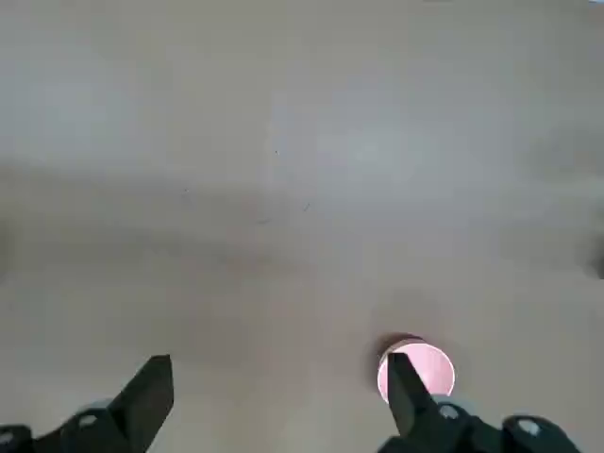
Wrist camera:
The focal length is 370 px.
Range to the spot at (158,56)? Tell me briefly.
The spot at (158,56) is at a depth of 54.8 cm.
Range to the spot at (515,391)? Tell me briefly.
The spot at (515,391) is at a depth of 62.0 cm.
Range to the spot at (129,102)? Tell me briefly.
The spot at (129,102) is at a depth of 55.9 cm.
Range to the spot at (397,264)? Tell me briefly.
The spot at (397,264) is at a depth of 59.0 cm.
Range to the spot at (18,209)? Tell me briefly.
The spot at (18,209) is at a depth of 58.7 cm.
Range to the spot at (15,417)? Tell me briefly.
The spot at (15,417) is at a depth of 64.1 cm.
